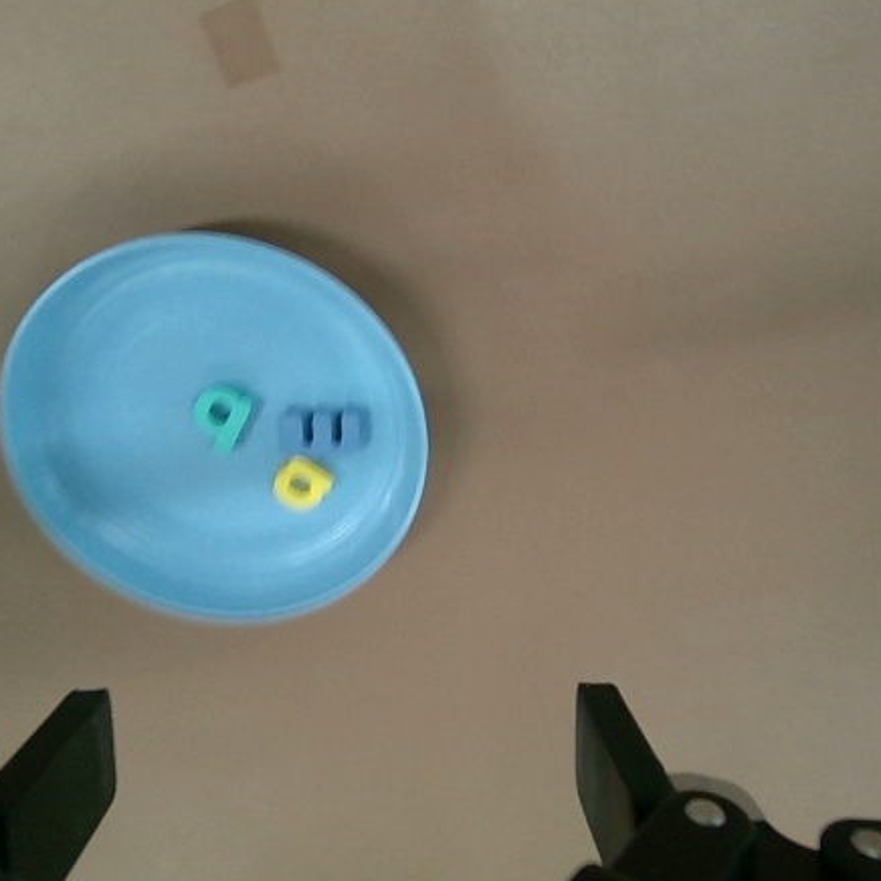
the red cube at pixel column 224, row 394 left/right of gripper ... not in the image
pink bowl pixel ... not in view
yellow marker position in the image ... not in view
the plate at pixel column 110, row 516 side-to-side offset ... 5.3 inches left
